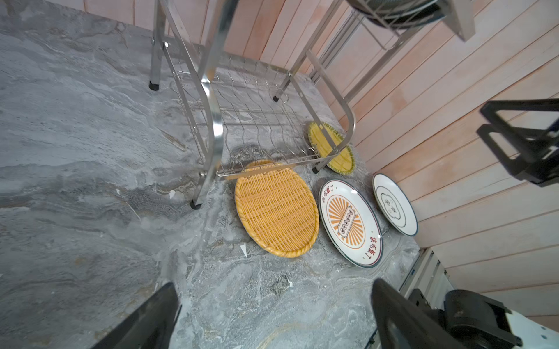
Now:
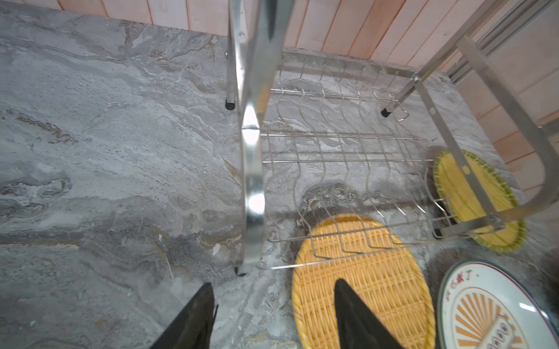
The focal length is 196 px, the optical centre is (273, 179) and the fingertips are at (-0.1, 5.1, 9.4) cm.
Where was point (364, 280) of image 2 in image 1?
[279, 198]
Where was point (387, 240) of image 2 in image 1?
[289, 174]
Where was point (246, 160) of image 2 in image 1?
[210, 103]
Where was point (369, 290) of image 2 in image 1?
[282, 203]
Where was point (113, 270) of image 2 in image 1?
[78, 220]
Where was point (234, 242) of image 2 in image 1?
[185, 188]
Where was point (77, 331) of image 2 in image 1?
[57, 271]
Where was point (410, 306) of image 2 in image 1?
[305, 207]
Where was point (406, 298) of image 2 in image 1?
[303, 203]
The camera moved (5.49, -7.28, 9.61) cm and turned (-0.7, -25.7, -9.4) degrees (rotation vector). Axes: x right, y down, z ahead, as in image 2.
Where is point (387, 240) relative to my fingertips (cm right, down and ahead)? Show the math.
In image 1: (289, 174)
Lens distortion: small
Without the rotation = (289, 174) rotated by (0.7, 25.7, 9.4) degrees = (388, 182)
Parallax in y = 182 − 240 = -58 px
Pixels from centre = 182 − 179 = 3 px
Depth = (focal length × move down − pixels from centre × move ahead) / parallax = (196 × (-7.28) − 3 × 9.61) / (-58) = (-1426.88 − 28.83) / (-58) = -1455.71 / (-58) = 25.1 cm
Right of the camera ≈ 14.5 cm
Down from the camera ≈ 7.3 cm
Offset = (right, down, depth) − fingertips = (14.5, 7.3, 25.1) − (-0.1, 5.1, 9.4) = (14.6, 2.2, 15.7) cm
Is that point where the fingertips would close? no
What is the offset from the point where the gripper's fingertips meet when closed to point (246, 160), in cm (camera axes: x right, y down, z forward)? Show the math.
In image 1: (210, 103)
Lens distortion: small
Without the rotation = (210, 103) rotated by (0.7, 25.7, 9.4) degrees = (313, 100)
Parallax in x = 313 − 246 = 67 px
Pixels from centre = 313 − 273 = 40 px
Depth = (focal length × move right − pixels from centre × move ahead) / parallax = (196 × 5.49 − 40 × 9.61) / 67 = (1076.04 − 384.4) / 67 = 691.64 / 67 = 10.3 cm
Right of the camera = (x − centre x) × depth / focal length = (246 − 273) × 10.3 / 196 = -1.4 cm
Down from the camera = (y − centre y) × depth / focal length = (160 − 179) × 10.3 / 196 = -1.0 cm
Offset = (right, down, depth) − fingertips = (-1.4, -1.0, 10.3) − (-0.1, 5.1, 9.4) = (-1.3, -6.1, 0.9) cm
Is that point where the fingertips would close? no
